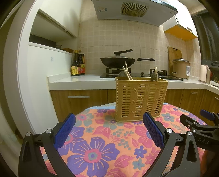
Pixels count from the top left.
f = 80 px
**Question:** what is distance of the black wok at (117, 61) to the camera
**Answer:** approximately 24.5 inches

**Question:** how far away is the point at (44, 125) from the white counter at (81, 80)
**Answer:** approximately 15.2 inches

**Question:** Work out how far the tan slotted utensil basket at (140, 99) is from the black wok at (117, 61).
**Answer:** approximately 17.8 inches

